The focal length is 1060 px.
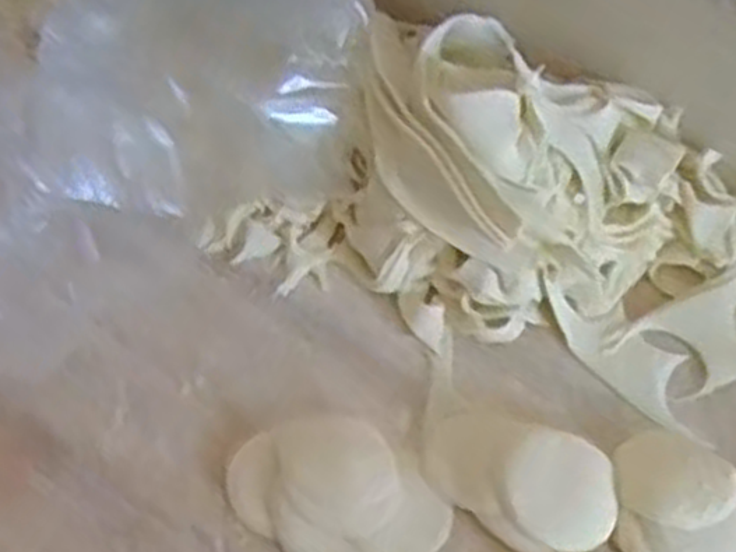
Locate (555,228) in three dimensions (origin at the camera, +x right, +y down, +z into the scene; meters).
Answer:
(0.094, -0.023, 0.556)

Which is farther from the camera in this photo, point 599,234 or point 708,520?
point 599,234

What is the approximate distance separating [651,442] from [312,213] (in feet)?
0.705

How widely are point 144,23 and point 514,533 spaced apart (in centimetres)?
31.5

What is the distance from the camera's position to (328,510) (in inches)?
20.33

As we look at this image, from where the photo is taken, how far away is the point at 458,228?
22.32 inches

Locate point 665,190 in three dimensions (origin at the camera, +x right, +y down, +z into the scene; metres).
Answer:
(0.152, -0.043, 0.576)

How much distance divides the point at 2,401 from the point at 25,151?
130 mm

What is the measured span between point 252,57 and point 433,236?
0.135 m

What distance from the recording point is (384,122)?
563 millimetres

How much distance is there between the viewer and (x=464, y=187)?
54.8 cm

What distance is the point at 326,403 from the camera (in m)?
0.566

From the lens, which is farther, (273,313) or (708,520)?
(273,313)

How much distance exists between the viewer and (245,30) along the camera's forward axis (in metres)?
0.565

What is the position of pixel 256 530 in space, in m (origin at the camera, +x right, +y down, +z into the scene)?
(-0.055, 0.126, 0.514)

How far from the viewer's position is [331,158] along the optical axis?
0.590 metres

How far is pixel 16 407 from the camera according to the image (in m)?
0.532

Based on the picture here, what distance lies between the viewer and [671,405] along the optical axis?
1.867 feet

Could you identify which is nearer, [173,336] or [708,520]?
[708,520]

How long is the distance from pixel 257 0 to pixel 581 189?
0.626ft

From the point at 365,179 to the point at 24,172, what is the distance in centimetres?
18.4
